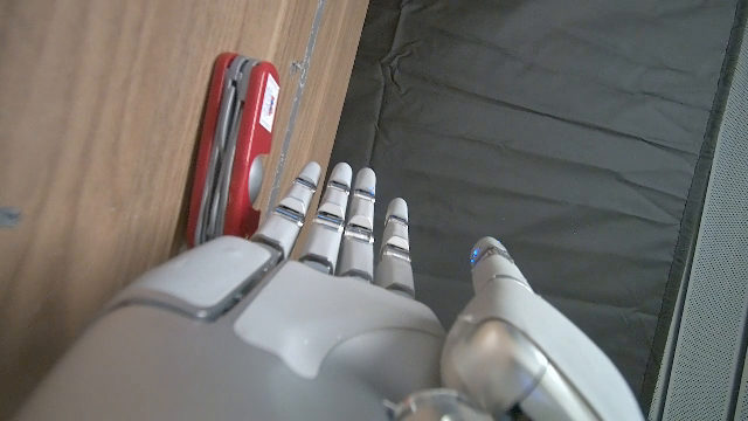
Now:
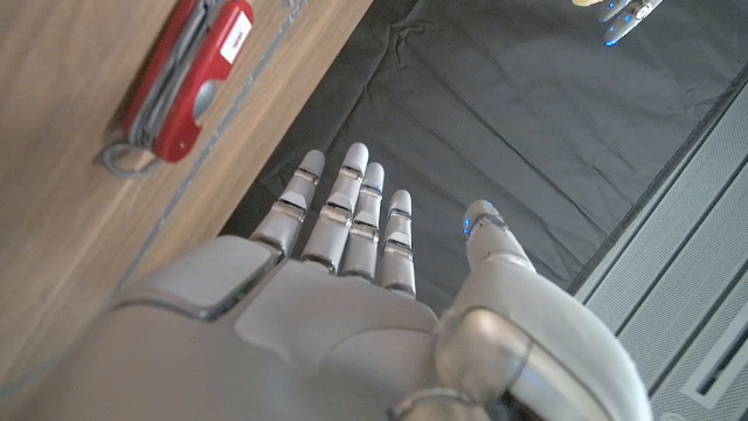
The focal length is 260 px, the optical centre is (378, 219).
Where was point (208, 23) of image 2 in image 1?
[241, 99]
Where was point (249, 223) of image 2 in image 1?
hidden
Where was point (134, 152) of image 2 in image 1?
hidden
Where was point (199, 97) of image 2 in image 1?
[251, 179]
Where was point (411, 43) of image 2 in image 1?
[405, 68]
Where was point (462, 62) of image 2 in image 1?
[458, 60]
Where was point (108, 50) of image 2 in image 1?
[157, 163]
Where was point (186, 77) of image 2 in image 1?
[234, 162]
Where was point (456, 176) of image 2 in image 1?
[497, 167]
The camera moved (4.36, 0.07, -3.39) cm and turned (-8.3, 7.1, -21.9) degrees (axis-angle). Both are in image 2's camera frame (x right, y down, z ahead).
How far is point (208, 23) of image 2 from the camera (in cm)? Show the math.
Match in image 1: (241, 99)
Lens distortion: small, but non-square pixels can throw off triangulation
Estimated depth ~ 16.2 cm
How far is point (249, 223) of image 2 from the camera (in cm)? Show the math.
Match in image 1: hidden, so can't triangulate
Estimated depth ~ 58.3 cm
